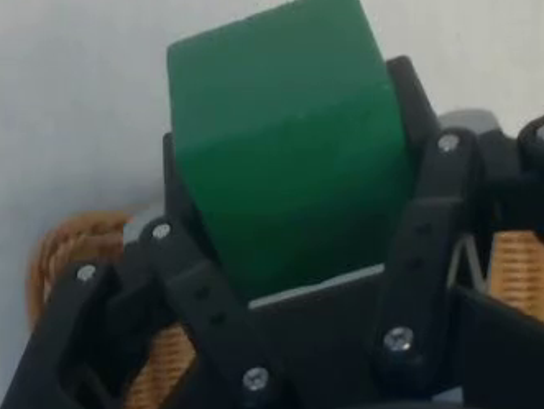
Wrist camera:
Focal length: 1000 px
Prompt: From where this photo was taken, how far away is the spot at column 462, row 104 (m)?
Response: about 0.471 metres

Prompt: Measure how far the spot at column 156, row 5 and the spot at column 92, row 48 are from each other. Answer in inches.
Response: about 1.3 inches

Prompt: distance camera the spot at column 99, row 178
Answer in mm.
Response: about 473 millimetres

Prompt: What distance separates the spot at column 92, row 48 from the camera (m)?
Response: about 0.443 metres

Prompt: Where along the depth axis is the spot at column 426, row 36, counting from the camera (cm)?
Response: about 45.6 centimetres

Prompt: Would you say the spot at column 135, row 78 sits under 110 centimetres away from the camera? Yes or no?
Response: yes

